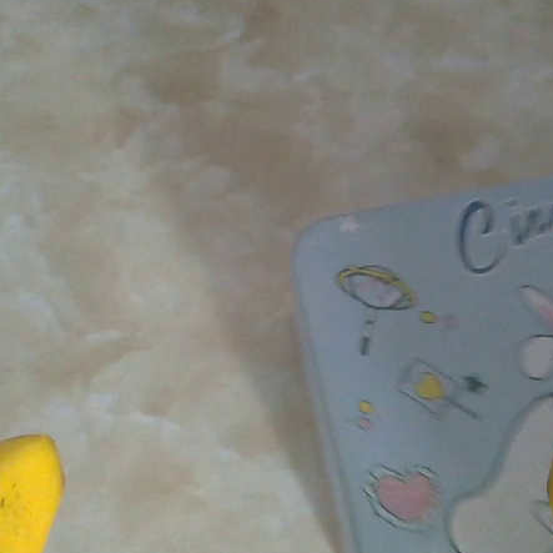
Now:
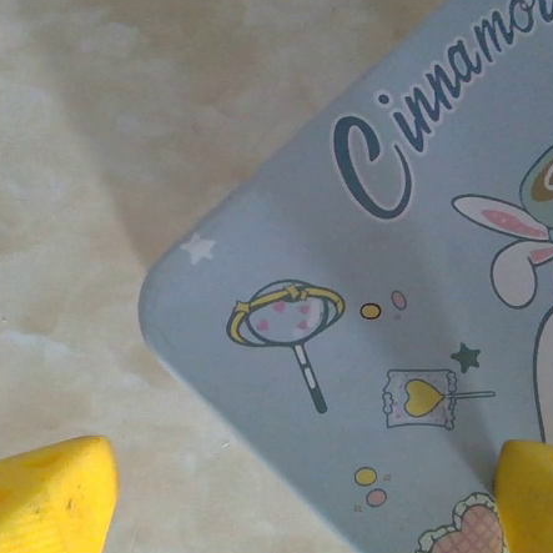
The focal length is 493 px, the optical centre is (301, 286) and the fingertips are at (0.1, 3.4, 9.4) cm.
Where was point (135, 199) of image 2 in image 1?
[230, 305]
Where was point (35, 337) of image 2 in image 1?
[154, 418]
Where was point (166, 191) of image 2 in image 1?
[253, 298]
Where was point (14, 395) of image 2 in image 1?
[137, 465]
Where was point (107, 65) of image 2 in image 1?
[207, 199]
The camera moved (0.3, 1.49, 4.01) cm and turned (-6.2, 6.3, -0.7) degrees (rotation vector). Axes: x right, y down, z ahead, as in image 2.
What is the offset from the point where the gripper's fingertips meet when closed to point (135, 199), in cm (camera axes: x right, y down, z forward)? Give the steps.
Match in image 1: (230, 305)
Lens distortion: small
Without the rotation = (230, 305) rotated by (6.2, -6.3, 0.7) degrees = (173, 250)
Parallax in y = 250 - 199 = 51 px
Pixels from centre = 250 - 286 = -36 px
Depth = (focal length * move down - pixels from centre * move ahead) / parallax = (493 * 1.49 - (-36) * 4.01) / 51 = (734.57 - (-144.36)) / 51 = 878.93 / 51 = 17.2 cm
Right of the camera = (x - centre x) * depth / focal length = (135 - 301) * 17.2 / 493 = -5.8 cm
Down from the camera = (y - centre y) * depth / focal length = (199 - 286) * 17.2 / 493 = -3.0 cm
Offset = (right, down, depth) - fingertips = (-5.8, -3.0, 17.2) - (0.1, 3.4, 9.4) = (-5.9, -6.4, 7.8) cm
Between the fingers? no
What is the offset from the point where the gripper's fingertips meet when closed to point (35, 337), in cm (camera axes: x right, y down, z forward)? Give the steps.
Match in image 1: (154, 418)
Lens distortion: small
Without the rotation = (154, 418) rotated by (6.2, -6.3, 0.7) degrees = (96, 364)
Parallax in x = 96 - 35 = 61 px
Pixels from centre = 96 - 301 = -205 px
Depth = (focal length * move right - pixels from centre * move ahead) / parallax = (493 * 0.3 - (-205) * 4.01) / 61 = (147.9 - (-822.05)) / 61 = 969.95 / 61 = 15.9 cm
Right of the camera = (x - centre x) * depth / focal length = (35 - 301) * 15.9 / 493 = -8.6 cm
Down from the camera = (y - centre y) * depth / focal length = (337 - 286) * 15.9 / 493 = 1.6 cm
Offset = (right, down, depth) - fingertips = (-8.6, 1.6, 15.9) - (0.1, 3.4, 9.4) = (-8.7, -1.8, 6.5) cm
Between the fingers? no
